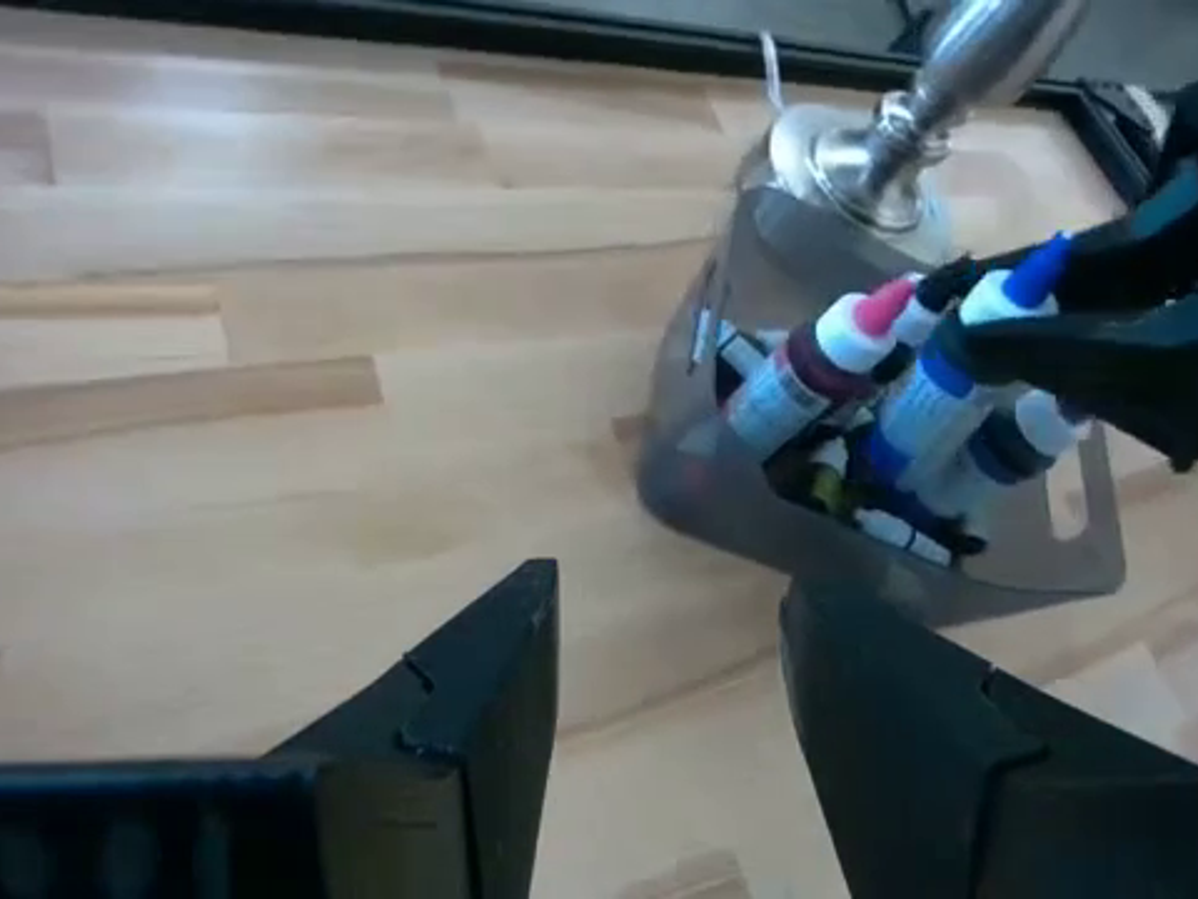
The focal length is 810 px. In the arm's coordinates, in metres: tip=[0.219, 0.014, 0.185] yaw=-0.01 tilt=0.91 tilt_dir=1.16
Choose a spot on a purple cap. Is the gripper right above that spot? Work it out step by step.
Purple cap: pixel (1037, 273)
Spot straight below the gripper: (372, 753)
Gap right in the picture ≈ 0.164 m
Gap up in the picture ≈ 0.142 m
Picture right, in the arm's axes = (cos(yaw), sin(yaw)) = (cos(-0.01), sin(-0.01)) = (1.000, -0.010)
Picture up, in the arm's axes = (-sin(yaw), cos(yaw)) = (0.010, 1.000)
Move = gap right × picture right + gap up × picture up = 0.164 × (1.000, -0.010) + 0.142 × (0.010, 1.000) = (0.165, 0.140) m
Goal = tip + move = (0.219, 0.014) + (0.165, 0.140) = (0.384, 0.154) m
Distance to move = √(0.165² + 0.140²) = 0.216 m
Lined up (within 0.02 m)? 0.216 ≥ 0.02, so no
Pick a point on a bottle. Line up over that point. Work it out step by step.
Bottle: pixel (809, 378)
Spot straight below the gripper: (372, 753)
Gap right in the picture ≈ 0.132 m
Gap up in the picture ≈ 0.136 m
Picture right, in the arm's axes = (cos(yaw), sin(yaw)) = (cos(-0.01), sin(-0.01)) = (1.000, -0.010)
Picture up, in the arm's axes = (-sin(yaw), cos(yaw)) = (0.010, 1.000)
Move = gap right × picture right + gap up × picture up = 0.132 × (1.000, -0.010) + 0.136 × (0.010, 1.000) = (0.133, 0.135) m
Goal = tip + move = (0.219, 0.014) + (0.133, 0.135) = (0.352, 0.149) m
Distance to move = √(0.133² + 0.135²) = 0.190 m
Already lined up (within 0.02 m)? 0.190 ≥ 0.02, so no
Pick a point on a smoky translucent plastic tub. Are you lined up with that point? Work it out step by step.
Smoky translucent plastic tub: pixel (710, 498)
Spot straight below the gripper: (372, 753)
Gap right in the picture ≈ 0.112 m
Gap up in the picture ≈ 0.099 m
Picture right, in the arm's axes = (cos(yaw), sin(yaw)) = (cos(-0.01), sin(-0.01)) = (1.000, -0.010)
Picture up, in the arm's axes = (-sin(yaw), cos(yaw)) = (0.010, 1.000)
Move = gap right × picture right + gap up × picture up = 0.112 × (1.000, -0.010) + 0.099 × (0.010, 1.000) = (0.113, 0.098) m
Goal = tip + move = (0.219, 0.014) + (0.113, 0.098) = (0.332, 0.112) m
Distance to move = √(0.113² + 0.098²) = 0.150 m
Lined up (within 0.02 m)? 0.150 ≥ 0.02, so no
